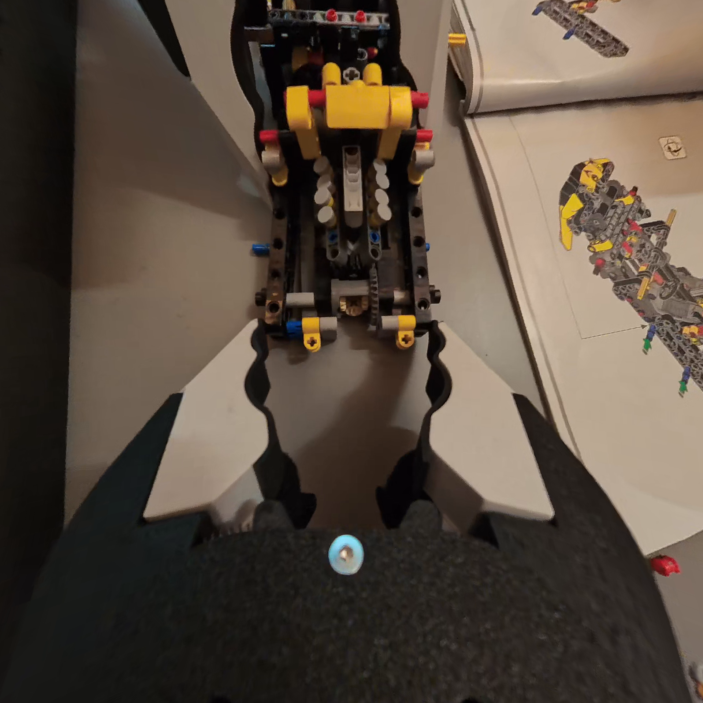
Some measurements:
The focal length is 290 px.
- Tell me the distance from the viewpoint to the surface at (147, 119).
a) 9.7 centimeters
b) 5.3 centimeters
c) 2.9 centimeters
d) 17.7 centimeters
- d)
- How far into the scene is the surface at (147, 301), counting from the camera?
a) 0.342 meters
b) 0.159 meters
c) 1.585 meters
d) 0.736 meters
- b)
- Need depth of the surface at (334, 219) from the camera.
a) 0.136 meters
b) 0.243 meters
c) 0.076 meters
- a)
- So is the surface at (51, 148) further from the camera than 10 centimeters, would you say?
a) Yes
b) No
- a)
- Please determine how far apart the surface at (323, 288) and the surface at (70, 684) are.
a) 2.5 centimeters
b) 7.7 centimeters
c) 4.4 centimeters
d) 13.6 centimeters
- d)
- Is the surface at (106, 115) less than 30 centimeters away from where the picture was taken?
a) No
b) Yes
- b)
